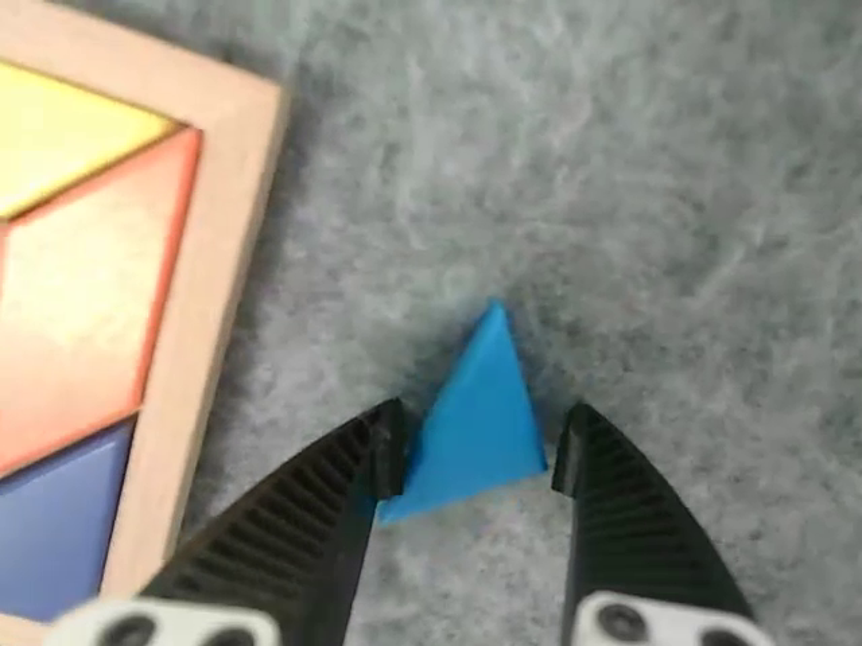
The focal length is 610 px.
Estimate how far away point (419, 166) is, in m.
0.102
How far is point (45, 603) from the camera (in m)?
0.121
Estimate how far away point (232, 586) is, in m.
0.079
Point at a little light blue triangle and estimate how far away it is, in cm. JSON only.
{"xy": [477, 389], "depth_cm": 10.8}
